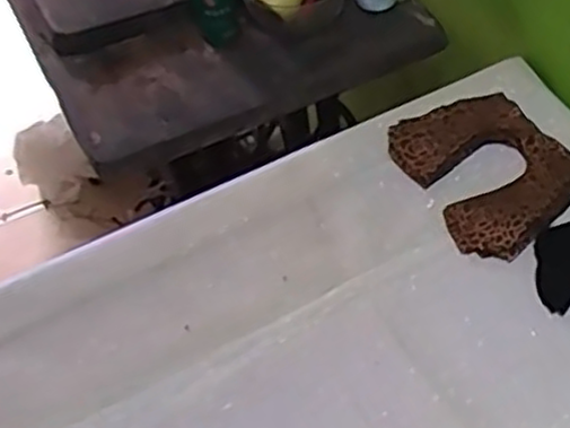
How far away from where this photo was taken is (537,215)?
683 mm

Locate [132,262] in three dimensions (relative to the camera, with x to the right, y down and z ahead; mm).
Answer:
(-120, 39, 723)

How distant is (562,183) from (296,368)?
0.940ft

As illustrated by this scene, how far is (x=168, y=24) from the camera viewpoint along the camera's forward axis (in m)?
0.913

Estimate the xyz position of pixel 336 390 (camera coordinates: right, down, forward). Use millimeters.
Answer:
(43, 135, 628)

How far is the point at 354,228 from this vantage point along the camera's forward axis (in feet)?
2.344

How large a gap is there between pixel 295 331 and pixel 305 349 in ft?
0.061

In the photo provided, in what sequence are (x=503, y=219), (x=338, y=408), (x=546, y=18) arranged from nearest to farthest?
1. (x=338, y=408)
2. (x=503, y=219)
3. (x=546, y=18)

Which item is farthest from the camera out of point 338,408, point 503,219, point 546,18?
point 546,18

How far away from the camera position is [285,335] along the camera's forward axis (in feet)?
2.181

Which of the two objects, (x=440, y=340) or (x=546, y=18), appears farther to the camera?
(x=546, y=18)

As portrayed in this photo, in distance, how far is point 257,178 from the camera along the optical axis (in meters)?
0.753

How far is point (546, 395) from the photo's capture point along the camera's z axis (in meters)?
0.594

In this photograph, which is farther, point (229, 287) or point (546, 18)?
point (546, 18)

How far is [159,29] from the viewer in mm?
912

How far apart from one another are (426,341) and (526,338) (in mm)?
82

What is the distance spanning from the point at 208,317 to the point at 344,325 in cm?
11.0

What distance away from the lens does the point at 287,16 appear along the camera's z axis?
0.864 m

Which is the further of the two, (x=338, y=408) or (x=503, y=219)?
(x=503, y=219)

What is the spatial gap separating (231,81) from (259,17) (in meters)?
0.084

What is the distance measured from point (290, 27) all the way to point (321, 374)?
40.6cm

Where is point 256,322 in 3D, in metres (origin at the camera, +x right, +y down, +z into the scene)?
(-0.018, 0.087, 0.676)

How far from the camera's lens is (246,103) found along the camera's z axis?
82.4 centimetres
